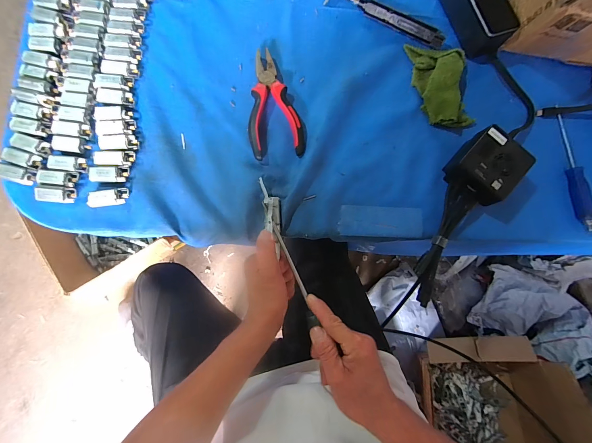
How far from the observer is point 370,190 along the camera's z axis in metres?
0.401

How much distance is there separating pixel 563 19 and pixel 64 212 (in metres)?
0.679

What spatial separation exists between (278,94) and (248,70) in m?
0.065

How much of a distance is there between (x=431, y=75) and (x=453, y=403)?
0.928 meters

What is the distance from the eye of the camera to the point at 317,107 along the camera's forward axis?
408 mm

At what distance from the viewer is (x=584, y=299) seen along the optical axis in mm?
776

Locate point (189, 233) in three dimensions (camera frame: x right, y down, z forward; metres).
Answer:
(-0.138, 0.016, 0.377)

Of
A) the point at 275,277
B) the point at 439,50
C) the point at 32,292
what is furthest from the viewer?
the point at 32,292

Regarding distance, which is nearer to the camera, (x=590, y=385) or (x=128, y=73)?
(x=128, y=73)

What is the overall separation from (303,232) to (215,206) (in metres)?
0.120

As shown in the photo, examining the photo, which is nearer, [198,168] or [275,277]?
[275,277]

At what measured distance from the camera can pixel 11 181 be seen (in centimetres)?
36.5

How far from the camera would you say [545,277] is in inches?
31.03

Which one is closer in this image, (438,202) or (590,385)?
(438,202)

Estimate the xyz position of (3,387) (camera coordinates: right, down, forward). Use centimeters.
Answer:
(-88.3, 50.2, 87.4)

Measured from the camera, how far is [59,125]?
37.3cm

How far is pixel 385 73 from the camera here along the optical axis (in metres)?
0.423

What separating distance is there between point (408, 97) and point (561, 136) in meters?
0.230

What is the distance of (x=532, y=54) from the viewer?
439 mm

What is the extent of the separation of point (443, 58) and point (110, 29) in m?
0.471

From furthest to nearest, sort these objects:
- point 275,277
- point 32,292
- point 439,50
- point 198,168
point 32,292
point 439,50
point 198,168
point 275,277

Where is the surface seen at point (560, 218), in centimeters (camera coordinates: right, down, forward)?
(37.6, -0.4, 41.1)

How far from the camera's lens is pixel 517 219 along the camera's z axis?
0.405 m
